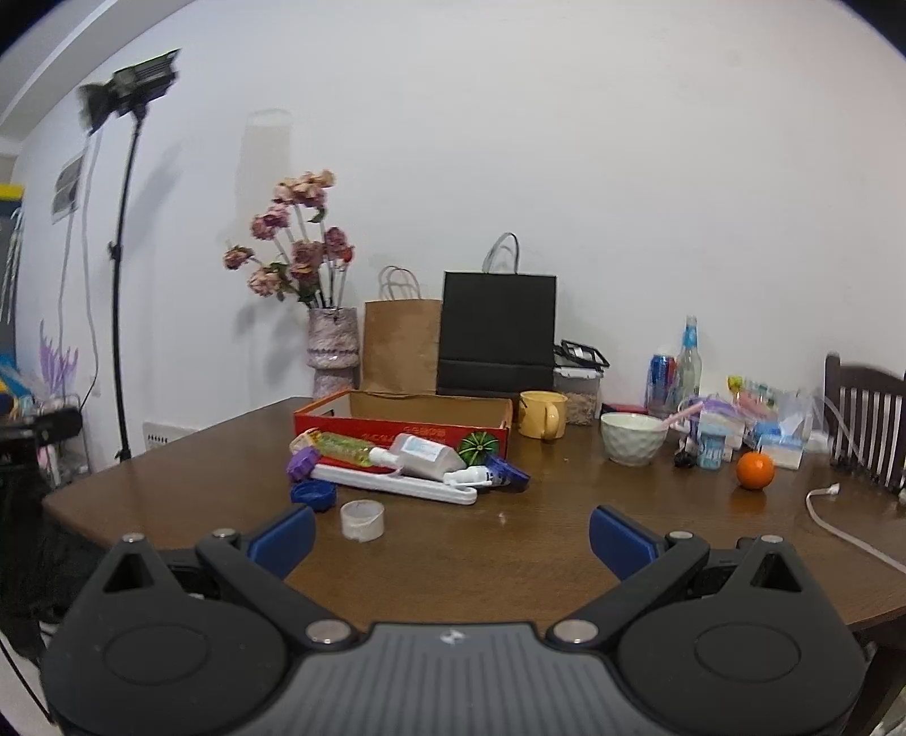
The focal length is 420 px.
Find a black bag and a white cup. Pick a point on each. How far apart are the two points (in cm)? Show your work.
Black bag: at (497, 328), depth ≈ 90.0 cm
White cup: at (362, 520), depth ≈ 40.4 cm
Gap across the image ≈ 33.8 cm
Depth gap = 90.0 - 40.4 = 49.6 cm
Distance = √(gap across the image² + depth gap²) = √(33.8² + 49.6²) = 60.0 cm
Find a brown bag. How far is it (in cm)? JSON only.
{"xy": [400, 345], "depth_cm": 99.4}
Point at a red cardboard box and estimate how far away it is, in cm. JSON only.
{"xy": [396, 427], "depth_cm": 59.8}
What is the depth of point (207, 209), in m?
1.091
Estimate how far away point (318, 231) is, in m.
1.036
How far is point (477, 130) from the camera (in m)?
0.912
